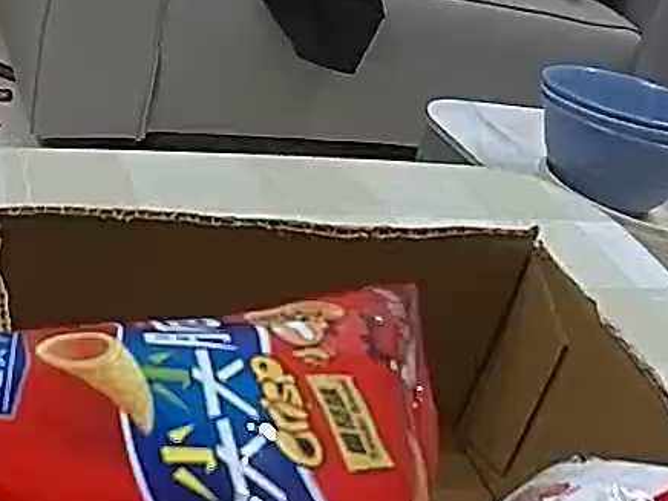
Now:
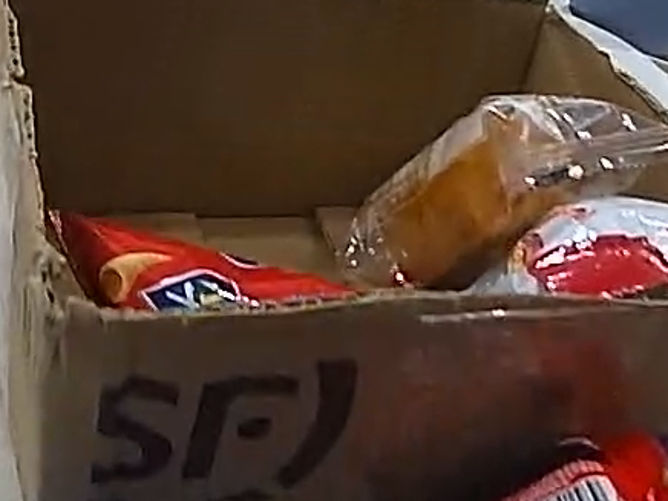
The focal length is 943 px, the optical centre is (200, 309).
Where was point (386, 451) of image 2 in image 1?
out of view
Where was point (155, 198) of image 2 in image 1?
hidden
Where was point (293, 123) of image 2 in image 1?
hidden
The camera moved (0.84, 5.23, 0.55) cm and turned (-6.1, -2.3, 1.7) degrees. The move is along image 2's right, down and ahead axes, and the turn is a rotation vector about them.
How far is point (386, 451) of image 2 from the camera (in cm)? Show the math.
Match in image 1: out of view, so can't triangulate
Estimated depth ≈ 22.7 cm
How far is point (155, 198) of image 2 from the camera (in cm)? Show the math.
Match in image 1: hidden, so can't triangulate
Estimated depth ≈ 37.8 cm
